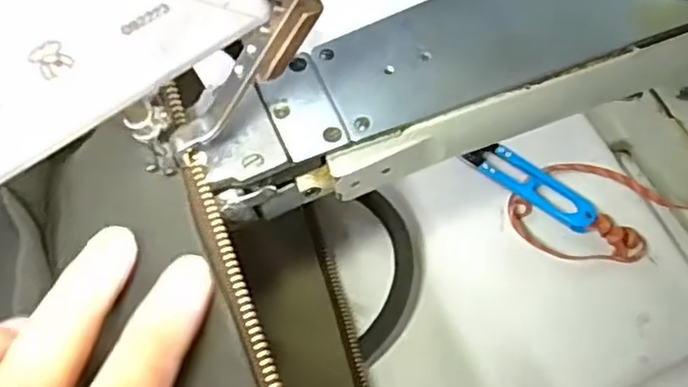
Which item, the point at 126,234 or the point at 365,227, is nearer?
the point at 126,234

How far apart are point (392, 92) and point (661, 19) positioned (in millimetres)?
113

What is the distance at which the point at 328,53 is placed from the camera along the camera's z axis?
0.25 metres

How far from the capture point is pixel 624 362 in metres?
0.32

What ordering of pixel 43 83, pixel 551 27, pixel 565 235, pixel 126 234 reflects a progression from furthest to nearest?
pixel 565 235 → pixel 551 27 → pixel 126 234 → pixel 43 83

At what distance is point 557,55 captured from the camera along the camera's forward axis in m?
0.25

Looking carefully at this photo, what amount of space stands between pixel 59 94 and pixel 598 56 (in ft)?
0.64

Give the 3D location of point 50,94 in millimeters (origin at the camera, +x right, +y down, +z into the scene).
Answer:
(-48, -17, 120)

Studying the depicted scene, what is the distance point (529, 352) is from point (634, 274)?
7.1 centimetres

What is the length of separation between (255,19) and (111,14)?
0.080 feet

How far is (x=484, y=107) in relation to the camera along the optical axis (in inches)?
9.58

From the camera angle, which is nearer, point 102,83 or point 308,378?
point 102,83

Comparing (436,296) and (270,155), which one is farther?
(436,296)

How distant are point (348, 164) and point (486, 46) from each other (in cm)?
7.0

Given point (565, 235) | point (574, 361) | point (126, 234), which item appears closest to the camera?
point (126, 234)

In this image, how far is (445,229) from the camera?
0.36 metres

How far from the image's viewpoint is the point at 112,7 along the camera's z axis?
0.12 m

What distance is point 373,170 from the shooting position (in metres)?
0.25

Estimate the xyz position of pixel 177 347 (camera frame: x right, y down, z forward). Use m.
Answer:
(-0.045, 0.043, 0.202)

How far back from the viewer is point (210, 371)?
0.21 metres

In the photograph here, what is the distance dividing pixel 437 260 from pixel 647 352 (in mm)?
117

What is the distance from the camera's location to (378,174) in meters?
0.26

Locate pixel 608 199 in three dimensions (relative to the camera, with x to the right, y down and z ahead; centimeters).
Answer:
(14.5, 0.4, 35.2)
